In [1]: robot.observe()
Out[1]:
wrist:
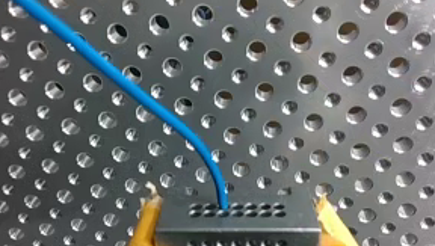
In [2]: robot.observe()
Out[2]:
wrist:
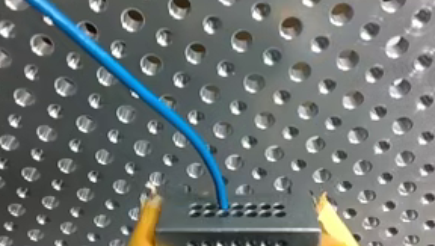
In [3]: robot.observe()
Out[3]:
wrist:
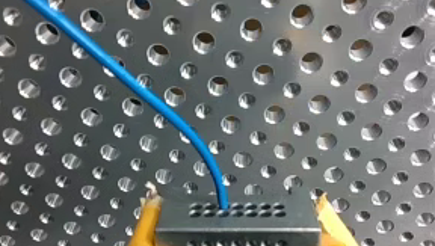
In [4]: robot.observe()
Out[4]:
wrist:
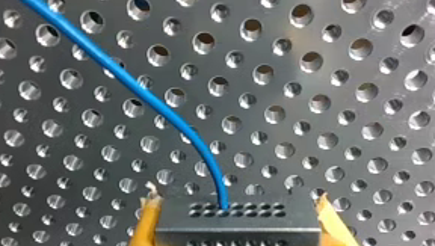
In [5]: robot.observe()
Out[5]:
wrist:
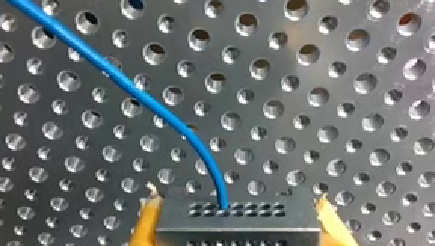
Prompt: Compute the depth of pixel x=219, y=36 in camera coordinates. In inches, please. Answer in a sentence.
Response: It's 7.3 inches away.

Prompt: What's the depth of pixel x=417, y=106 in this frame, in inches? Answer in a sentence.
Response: The camera is 8.1 inches from pixel x=417, y=106.

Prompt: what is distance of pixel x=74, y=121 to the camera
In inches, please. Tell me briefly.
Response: Somewhere near 8.3 inches.

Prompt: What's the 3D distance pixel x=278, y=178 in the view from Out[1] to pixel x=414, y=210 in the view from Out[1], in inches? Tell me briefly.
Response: Looks like 2.9 inches.

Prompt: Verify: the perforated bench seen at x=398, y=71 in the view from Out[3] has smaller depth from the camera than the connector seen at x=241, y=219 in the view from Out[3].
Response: no

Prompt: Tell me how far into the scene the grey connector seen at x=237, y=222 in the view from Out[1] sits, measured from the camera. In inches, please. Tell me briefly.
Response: Roughly 4.5 inches.

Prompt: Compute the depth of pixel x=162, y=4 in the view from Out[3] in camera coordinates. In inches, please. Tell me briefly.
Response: 7.1 inches or so.

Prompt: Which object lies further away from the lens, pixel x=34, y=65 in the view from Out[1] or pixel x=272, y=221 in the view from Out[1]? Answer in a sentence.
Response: I'd go with pixel x=34, y=65 in the view from Out[1].

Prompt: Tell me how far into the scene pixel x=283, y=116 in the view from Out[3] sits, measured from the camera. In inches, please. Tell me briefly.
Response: Roughly 8.0 inches.

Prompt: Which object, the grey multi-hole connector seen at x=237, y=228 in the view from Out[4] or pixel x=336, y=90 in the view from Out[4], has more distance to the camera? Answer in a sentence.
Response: Pixel x=336, y=90 in the view from Out[4] is the farther one.

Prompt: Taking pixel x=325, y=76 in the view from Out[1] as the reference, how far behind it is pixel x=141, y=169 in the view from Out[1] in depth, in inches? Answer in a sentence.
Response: Pixel x=141, y=169 in the view from Out[1] sits 1.3 inches further back.

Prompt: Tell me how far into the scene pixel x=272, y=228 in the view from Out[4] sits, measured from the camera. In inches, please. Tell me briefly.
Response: 4.4 inches or so.

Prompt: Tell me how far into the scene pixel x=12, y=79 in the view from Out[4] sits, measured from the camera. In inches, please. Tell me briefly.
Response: Approximately 7.9 inches.

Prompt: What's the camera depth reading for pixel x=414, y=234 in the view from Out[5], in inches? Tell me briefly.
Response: 9.3 inches, roughly.

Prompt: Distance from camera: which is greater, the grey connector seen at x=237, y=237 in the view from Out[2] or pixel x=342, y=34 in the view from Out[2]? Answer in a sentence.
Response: Pixel x=342, y=34 in the view from Out[2], it's more distant.

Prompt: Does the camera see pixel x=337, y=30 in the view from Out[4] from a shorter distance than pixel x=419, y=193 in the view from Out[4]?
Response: yes

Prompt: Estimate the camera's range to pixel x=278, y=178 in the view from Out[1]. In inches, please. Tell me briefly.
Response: Close to 9.2 inches.

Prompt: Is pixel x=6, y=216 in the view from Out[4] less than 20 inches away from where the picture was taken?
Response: yes

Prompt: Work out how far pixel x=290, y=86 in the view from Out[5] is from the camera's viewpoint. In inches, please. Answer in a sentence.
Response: It's 7.8 inches away.

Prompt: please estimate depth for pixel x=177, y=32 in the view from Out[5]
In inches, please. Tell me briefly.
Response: 7.3 inches from the camera.

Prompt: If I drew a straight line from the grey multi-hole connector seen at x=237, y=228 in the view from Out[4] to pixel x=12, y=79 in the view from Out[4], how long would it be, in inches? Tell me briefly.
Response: Approximately 5.4 inches.

